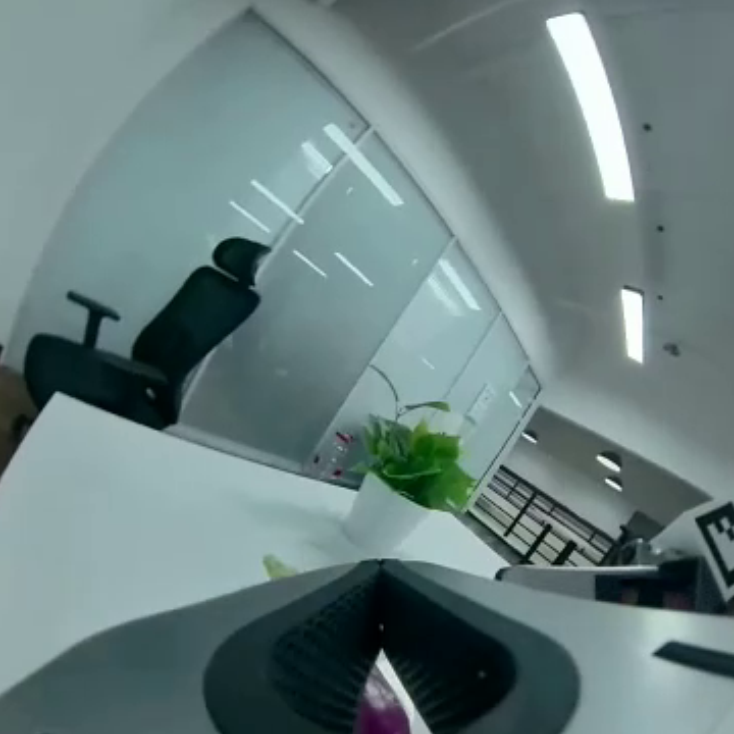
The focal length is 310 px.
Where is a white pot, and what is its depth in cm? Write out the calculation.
Position in the image: (380, 520)
Opposite edges: (353, 502), (406, 537)
Span in the image = sqrt((406 - 353)^2 + (537 - 502)^2) = 64 px
Real span: about 8.5 cm
Distance = focal length * real span / span in the image = 310 * 8.5 / 64 = 41.2 cm
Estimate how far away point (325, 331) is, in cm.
210.7
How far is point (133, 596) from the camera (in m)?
0.15
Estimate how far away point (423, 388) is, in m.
2.87
